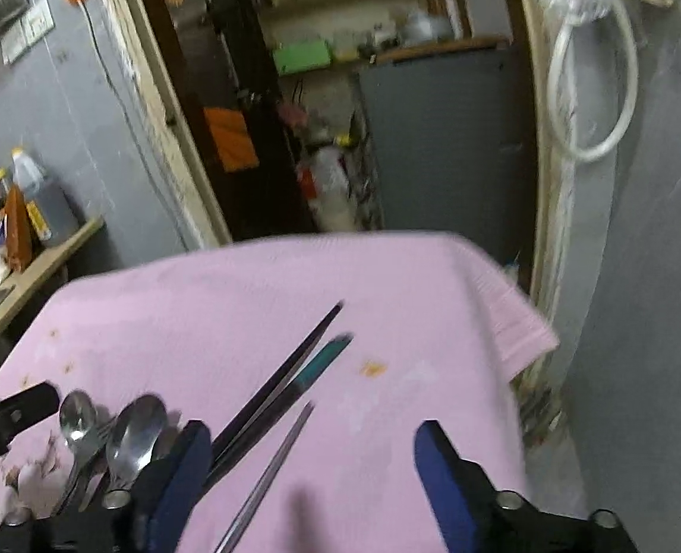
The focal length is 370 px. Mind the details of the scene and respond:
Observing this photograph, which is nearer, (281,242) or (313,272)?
(313,272)

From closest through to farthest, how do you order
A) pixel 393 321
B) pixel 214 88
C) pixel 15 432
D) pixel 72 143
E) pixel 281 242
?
pixel 15 432, pixel 393 321, pixel 281 242, pixel 72 143, pixel 214 88

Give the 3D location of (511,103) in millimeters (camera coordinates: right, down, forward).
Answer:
(459, -478, 825)

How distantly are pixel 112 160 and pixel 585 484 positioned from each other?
1.304m

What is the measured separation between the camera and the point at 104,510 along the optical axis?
0.057 meters

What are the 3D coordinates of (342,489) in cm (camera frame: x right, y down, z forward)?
(0.2, 9.2, 14.0)

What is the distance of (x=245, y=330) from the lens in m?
0.241

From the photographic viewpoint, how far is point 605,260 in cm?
61.3

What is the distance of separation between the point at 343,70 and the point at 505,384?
1799 millimetres

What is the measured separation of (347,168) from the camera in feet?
5.069

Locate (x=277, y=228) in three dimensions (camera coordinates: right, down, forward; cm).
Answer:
(-26.2, -20.3, 151.9)

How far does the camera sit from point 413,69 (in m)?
0.799

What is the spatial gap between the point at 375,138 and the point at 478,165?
0.954 feet

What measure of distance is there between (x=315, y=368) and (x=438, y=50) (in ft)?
3.007

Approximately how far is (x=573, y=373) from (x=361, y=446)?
893mm

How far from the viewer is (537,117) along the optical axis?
1.830 ft

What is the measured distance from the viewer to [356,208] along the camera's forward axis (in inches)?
63.09

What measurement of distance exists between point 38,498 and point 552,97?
0.663m

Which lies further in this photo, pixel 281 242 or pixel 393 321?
pixel 281 242

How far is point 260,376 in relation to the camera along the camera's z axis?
205mm

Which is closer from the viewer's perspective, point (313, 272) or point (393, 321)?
point (393, 321)

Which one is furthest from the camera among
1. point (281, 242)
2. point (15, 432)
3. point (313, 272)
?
point (281, 242)

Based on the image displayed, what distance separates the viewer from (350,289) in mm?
257
